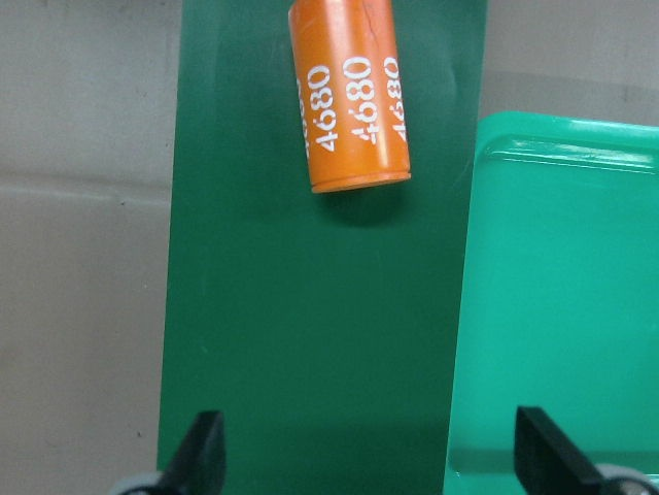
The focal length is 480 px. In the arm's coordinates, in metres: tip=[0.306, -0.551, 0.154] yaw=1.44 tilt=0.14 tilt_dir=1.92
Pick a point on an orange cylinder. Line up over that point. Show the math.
Orange cylinder: pixel (344, 38)
Where the gripper would land: (336, 360)
Offset right in the picture: about 0.000 m
Offset up in the picture: about 0.143 m
Picture right, in the arm's axes = (cos(yaw), sin(yaw)) = (cos(1.44), sin(1.44)) = (0.130, 0.991)
Picture up, in the arm's axes = (-sin(yaw), cos(yaw)) = (-0.991, 0.130)
Move = offset right * picture right + offset up * picture up = 0.000 * (0.130, 0.991) + 0.143 * (-0.991, 0.130) = (-0.142, 0.019) m
New position = tip + move = (0.306, -0.551) + (-0.142, 0.019) = (0.164, -0.532) m
Distance to move = sqrt((-0.142)^2 + 0.019^2) = 0.143 m
Lined up before the move (within 0.02 m)? 0.143 >= 0.02, so no
